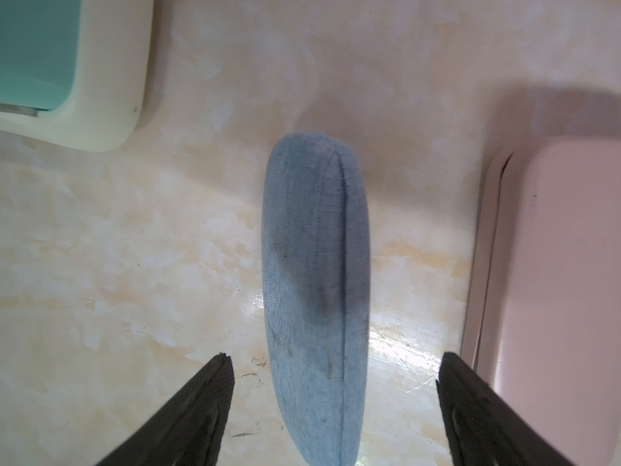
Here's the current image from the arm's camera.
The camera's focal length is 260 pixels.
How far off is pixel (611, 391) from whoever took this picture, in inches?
Approximately 4.4 in.

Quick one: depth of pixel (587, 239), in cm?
Approximately 9.8 cm.

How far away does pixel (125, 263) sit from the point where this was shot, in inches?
Approximately 6.9 in.

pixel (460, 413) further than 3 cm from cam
Yes.

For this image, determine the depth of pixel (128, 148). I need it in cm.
Approximately 15.6 cm.

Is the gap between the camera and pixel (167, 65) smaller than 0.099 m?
No.

